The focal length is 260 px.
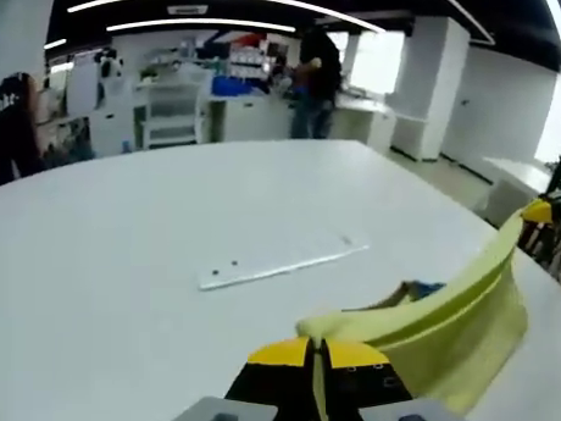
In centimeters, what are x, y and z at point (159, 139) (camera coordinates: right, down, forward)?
(-99.0, -57.7, 188.5)

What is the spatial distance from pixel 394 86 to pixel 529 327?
16.170 ft

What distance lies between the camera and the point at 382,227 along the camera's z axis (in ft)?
1.577

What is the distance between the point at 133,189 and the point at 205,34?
5945 millimetres

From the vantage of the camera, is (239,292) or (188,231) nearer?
(239,292)

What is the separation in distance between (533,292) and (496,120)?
4404mm

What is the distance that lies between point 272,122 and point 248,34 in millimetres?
4432

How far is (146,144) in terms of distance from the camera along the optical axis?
1.871 meters

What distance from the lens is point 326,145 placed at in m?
0.926

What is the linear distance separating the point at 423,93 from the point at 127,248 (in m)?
4.169

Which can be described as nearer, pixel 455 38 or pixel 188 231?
pixel 188 231

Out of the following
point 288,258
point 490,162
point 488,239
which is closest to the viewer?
point 288,258

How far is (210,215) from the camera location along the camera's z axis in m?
0.463

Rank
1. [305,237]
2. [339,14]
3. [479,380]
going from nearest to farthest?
[479,380]
[305,237]
[339,14]

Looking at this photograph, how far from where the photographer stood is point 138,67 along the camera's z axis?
14.497ft

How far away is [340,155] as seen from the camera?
0.839 metres

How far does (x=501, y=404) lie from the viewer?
0.518 feet

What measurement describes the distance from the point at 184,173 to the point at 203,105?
5.104 feet

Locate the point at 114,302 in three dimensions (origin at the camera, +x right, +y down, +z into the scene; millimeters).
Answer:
(-223, 111, 274)

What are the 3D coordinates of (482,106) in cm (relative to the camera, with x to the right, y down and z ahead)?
(335.0, -190.3, 319.2)

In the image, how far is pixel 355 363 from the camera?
0.079 m

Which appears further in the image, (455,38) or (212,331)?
(455,38)

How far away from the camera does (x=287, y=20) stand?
4971 millimetres
